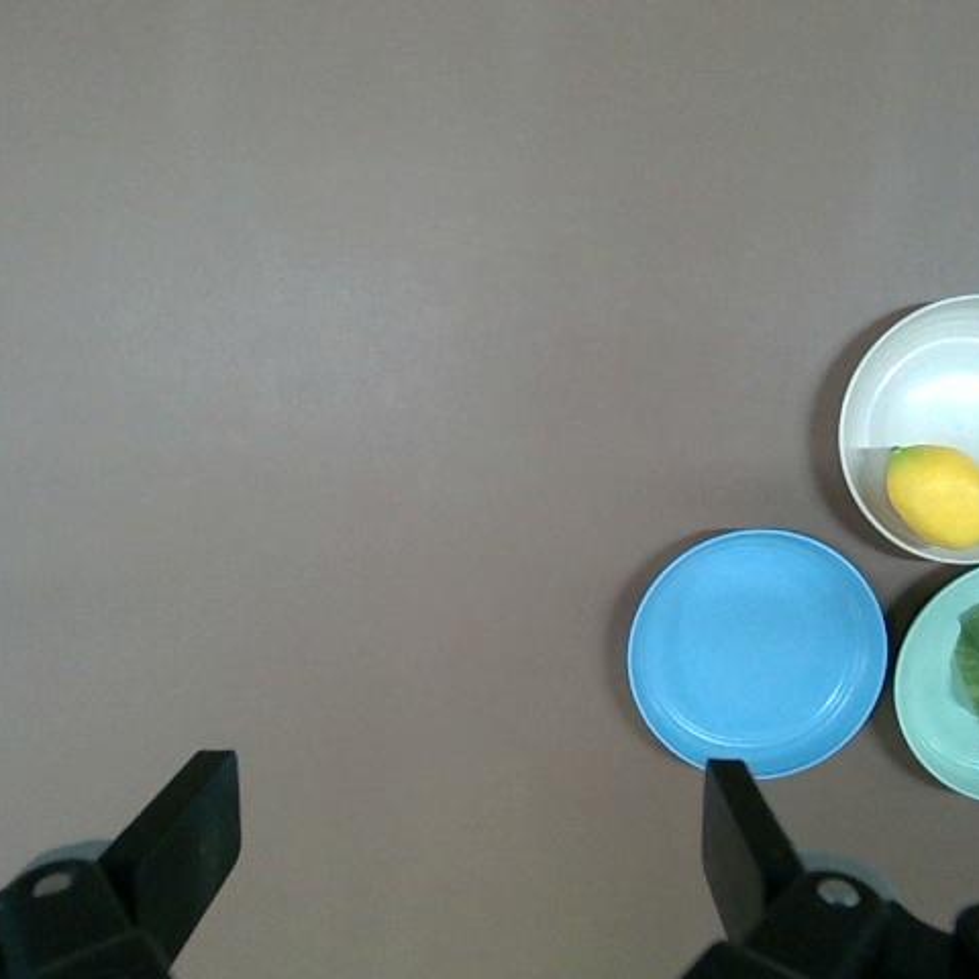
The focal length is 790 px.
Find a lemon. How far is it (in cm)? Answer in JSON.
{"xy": [949, 500], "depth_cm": 54.7}
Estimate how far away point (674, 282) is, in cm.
59.7
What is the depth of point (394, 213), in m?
0.596
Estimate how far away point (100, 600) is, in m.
0.639
